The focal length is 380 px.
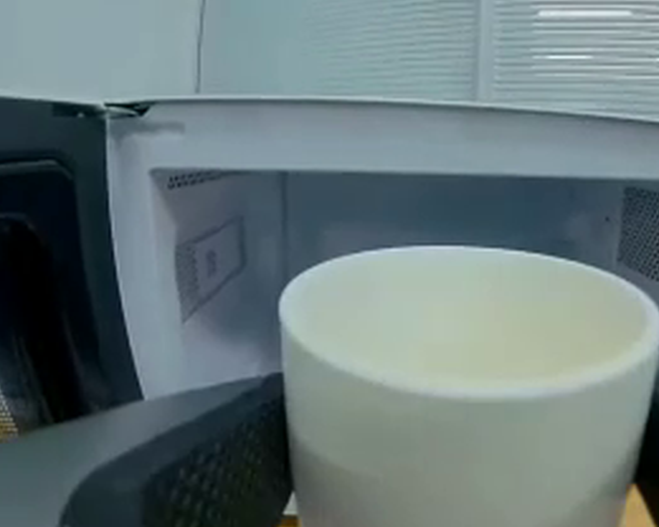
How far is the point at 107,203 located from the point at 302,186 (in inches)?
11.00

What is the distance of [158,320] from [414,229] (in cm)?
30.2

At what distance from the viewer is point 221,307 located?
36.5 cm

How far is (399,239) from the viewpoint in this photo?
44.8 cm

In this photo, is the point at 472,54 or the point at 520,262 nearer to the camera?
the point at 520,262

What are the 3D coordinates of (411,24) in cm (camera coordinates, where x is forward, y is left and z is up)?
(92.7, -19.7, 67.0)

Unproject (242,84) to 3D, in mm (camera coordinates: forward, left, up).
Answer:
(1343, 346, 628)

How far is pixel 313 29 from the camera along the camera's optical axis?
1.119 meters

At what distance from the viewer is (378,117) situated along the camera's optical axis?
0.522ft

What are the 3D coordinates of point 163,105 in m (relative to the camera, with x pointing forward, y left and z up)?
(0.173, 0.080, 0.069)

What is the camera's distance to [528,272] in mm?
83

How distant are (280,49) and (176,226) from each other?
121.1 centimetres

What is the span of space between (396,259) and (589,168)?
0.433 ft

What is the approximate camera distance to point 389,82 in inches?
40.11

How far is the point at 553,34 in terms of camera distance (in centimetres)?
71.2

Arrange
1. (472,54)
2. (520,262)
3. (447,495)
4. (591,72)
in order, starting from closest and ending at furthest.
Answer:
(447,495), (520,262), (591,72), (472,54)

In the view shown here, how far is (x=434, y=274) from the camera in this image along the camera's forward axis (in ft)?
0.297

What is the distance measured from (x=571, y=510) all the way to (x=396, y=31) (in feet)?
3.787

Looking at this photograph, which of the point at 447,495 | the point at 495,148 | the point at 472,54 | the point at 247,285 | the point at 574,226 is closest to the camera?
the point at 447,495

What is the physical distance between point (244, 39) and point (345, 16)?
44.2 centimetres

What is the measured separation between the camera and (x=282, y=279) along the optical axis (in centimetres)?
47.7

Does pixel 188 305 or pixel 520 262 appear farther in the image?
pixel 188 305

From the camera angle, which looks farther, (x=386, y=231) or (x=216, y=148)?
(x=386, y=231)
